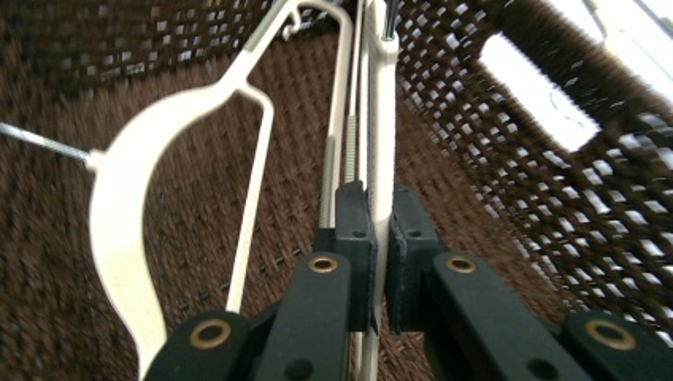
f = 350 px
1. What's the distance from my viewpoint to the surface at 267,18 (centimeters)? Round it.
About 24 centimetres.
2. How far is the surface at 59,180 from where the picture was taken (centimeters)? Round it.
About 21 centimetres.
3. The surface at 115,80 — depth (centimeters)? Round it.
About 26 centimetres.
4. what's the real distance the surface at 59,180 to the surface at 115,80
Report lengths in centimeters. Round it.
About 9 centimetres.
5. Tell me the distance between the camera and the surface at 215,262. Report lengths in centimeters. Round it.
About 21 centimetres.
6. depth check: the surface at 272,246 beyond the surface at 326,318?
Yep.
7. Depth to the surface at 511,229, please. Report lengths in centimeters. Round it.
About 23 centimetres.
